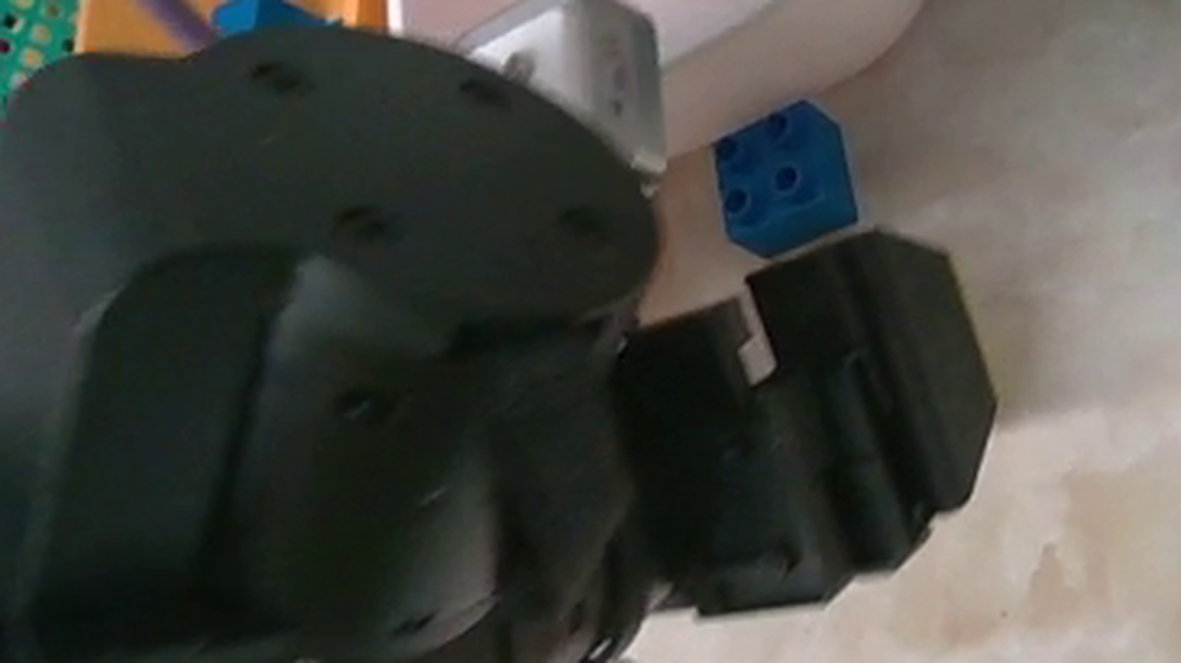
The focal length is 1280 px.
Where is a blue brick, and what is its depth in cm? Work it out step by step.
Position in the image: (787, 185)
Edges: (723, 205), (846, 156)
Apparent span = sqrt((846 - 723)^2 + (205 - 156)^2) = 132 px
Real span: about 3.6 cm
Depth = focal length * real span / apparent span = 1280 * 3.6 / 132 = 34.9 cm
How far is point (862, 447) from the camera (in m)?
0.245
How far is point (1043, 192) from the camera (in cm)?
32.1
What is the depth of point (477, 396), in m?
0.133
